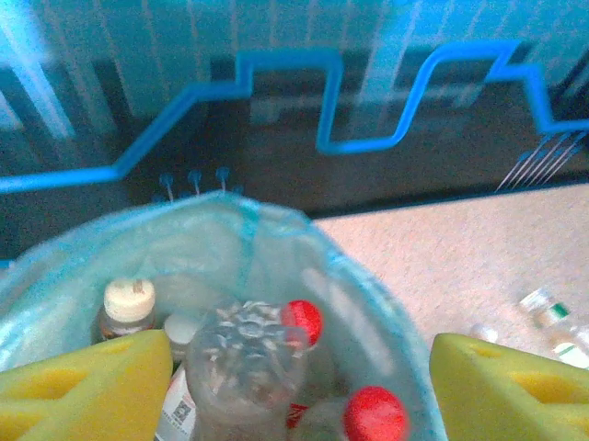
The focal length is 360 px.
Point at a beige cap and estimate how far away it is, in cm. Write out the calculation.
Location: (130, 299)
Endpoints: (129, 279), (129, 322)
Apparent size = 322 - 279 = 43 px
Real size ≈ 2.9 cm
Depth = focal length × real size / apparent size = 360 × 2.9 / 43 = 24.3 cm
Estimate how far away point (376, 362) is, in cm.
22.4
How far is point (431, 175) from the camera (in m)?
0.607
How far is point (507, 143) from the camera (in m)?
0.582
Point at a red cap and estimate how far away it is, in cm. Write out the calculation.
Location: (375, 415)
Endpoints: (344, 413), (406, 413)
Apparent size = 406 - 344 = 62 px
Real size ≈ 3.1 cm
Depth = focal length × real size / apparent size = 360 × 3.1 / 62 = 18.0 cm
